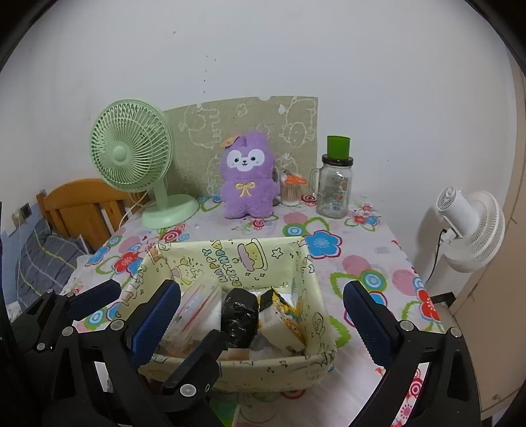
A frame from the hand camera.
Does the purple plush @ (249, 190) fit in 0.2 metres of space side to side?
yep
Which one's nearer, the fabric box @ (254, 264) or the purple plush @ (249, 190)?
The fabric box, by the look of it.
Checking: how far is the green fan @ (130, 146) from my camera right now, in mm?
It's roughly 321 millimetres from the lens.
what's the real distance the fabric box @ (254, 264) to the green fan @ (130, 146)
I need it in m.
Approximately 0.335 metres.
